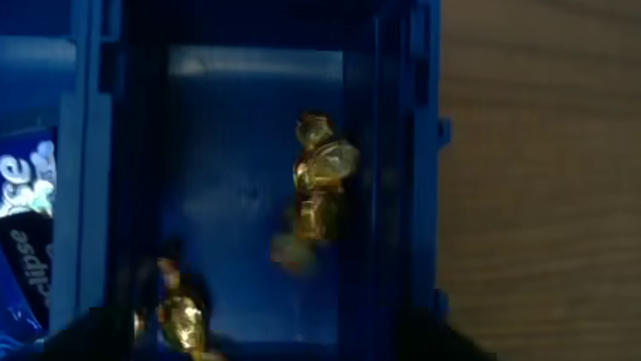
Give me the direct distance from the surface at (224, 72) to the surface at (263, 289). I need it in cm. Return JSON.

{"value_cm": 9.8}

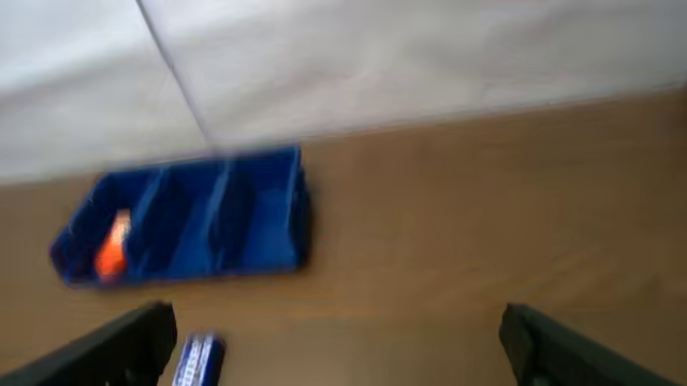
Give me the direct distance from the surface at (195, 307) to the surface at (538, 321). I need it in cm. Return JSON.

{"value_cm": 42.2}

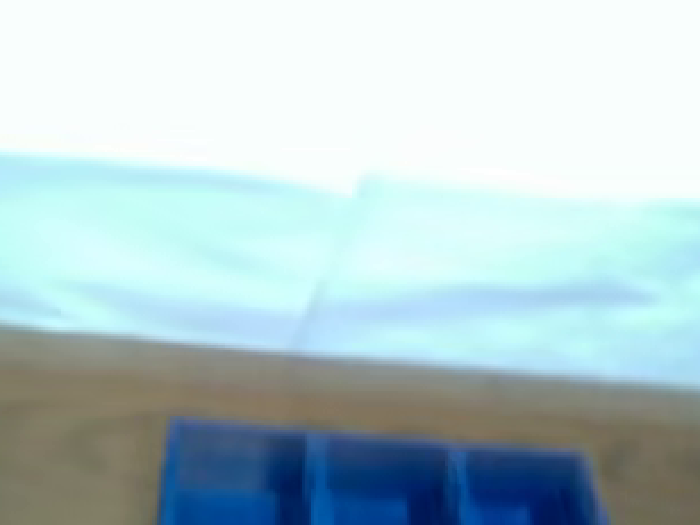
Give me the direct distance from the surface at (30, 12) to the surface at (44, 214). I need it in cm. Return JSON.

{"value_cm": 14.3}

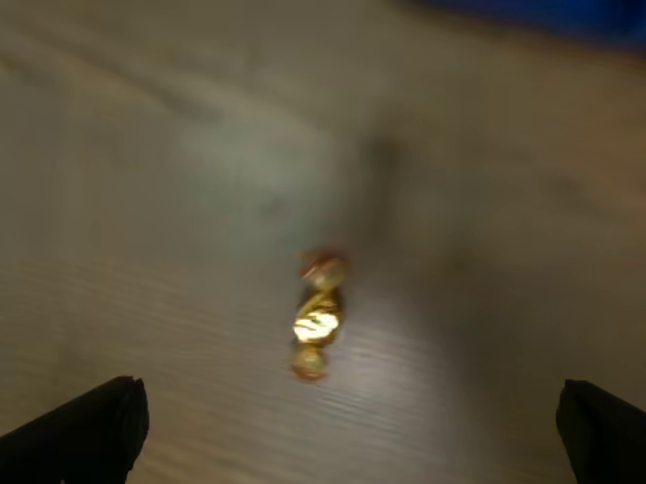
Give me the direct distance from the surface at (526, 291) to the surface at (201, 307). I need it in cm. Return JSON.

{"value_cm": 15.1}

